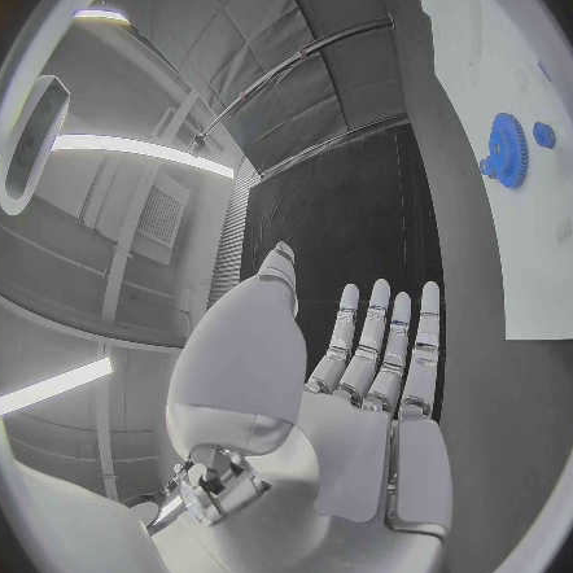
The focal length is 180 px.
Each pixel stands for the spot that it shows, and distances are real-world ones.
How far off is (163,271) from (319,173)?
67.49 inches

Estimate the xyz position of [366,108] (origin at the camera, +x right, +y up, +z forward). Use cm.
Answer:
(48.0, 88.7, 80.9)

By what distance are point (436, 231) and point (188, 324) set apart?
214.0 centimetres

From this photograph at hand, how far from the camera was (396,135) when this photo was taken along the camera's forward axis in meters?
0.706

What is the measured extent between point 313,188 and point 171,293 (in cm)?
164.5

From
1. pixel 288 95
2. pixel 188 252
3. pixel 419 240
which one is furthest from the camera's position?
pixel 188 252

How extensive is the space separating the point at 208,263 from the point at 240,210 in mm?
705

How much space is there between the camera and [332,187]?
94.3cm

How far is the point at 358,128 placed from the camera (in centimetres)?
86.5

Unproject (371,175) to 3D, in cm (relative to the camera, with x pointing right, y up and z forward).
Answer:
(44.2, 47.2, 79.2)

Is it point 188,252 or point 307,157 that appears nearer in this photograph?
point 307,157

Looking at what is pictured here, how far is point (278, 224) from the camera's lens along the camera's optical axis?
3.920 ft

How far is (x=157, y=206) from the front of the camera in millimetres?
1623

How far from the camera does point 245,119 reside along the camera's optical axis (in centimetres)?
103.8

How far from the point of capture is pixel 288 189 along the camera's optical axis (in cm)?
117.8

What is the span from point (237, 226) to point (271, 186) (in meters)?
0.527

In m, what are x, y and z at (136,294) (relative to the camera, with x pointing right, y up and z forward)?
(-1.503, -0.062, 1.404)

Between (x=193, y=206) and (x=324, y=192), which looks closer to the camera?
(x=324, y=192)

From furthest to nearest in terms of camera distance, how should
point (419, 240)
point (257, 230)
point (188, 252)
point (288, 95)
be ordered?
point (188, 252) → point (257, 230) → point (288, 95) → point (419, 240)

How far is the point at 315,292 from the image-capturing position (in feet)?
3.076

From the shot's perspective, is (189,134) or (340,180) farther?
(189,134)

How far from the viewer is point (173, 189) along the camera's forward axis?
176.6 cm

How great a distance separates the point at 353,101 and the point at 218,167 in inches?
55.10
